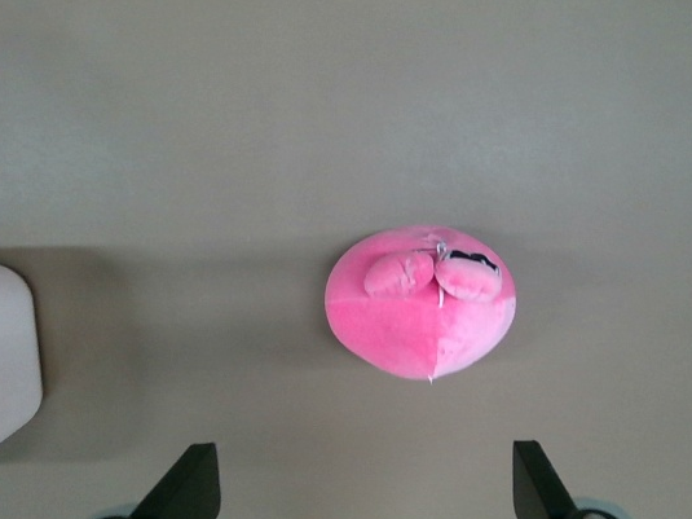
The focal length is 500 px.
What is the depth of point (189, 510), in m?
0.128
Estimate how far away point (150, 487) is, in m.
0.605
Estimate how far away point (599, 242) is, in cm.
56.4
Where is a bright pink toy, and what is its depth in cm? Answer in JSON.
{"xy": [419, 302], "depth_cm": 42.4}
